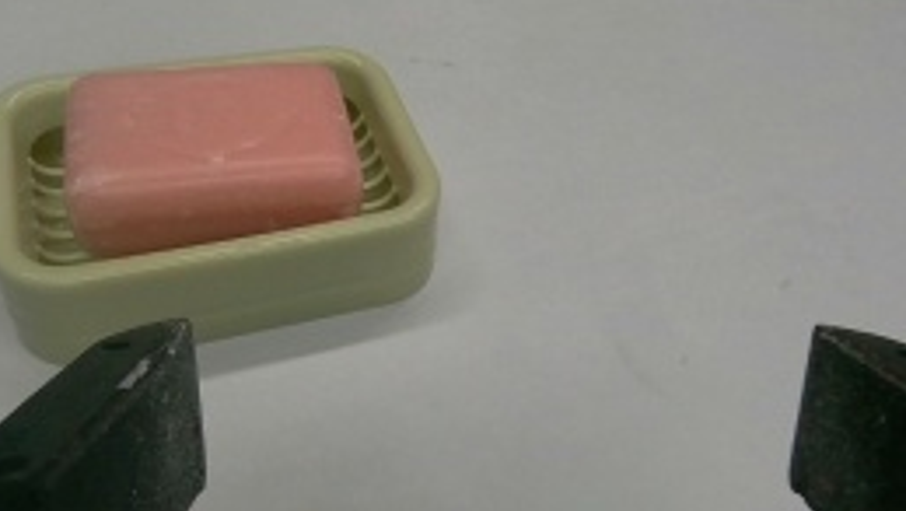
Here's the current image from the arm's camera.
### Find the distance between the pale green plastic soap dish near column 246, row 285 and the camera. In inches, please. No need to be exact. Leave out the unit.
8

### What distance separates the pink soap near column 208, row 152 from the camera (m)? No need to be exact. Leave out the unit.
0.20

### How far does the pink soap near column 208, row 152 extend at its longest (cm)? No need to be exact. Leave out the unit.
7

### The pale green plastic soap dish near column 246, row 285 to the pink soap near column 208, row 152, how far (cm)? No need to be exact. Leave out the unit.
4

